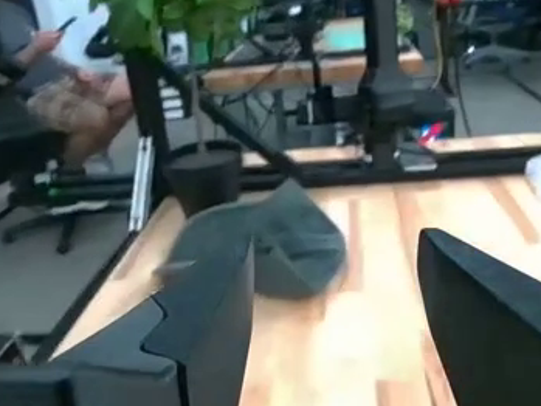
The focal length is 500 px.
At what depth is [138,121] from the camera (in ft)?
2.60

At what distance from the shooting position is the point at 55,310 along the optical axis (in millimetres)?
1990

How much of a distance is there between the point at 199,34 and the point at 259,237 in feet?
0.84

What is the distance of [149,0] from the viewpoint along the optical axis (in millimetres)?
528

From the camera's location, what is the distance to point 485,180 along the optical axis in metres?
0.76

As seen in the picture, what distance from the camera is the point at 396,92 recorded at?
723 mm

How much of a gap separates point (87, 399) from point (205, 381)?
0.107 ft

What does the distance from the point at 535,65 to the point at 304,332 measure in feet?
16.26

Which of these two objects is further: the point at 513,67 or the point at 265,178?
the point at 513,67

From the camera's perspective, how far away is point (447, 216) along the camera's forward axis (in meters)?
0.68

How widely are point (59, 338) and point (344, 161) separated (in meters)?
0.51

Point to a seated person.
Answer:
(37, 65)

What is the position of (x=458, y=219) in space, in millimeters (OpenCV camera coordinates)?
(254, 21, 670)

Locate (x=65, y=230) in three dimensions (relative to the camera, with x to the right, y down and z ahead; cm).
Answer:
(-101.4, 13.0, 257.2)

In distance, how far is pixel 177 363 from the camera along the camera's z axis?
60mm

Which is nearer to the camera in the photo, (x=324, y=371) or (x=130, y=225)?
(x=324, y=371)

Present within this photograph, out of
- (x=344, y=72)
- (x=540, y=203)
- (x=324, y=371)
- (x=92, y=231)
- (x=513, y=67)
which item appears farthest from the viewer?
(x=513, y=67)

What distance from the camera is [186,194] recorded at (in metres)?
0.72
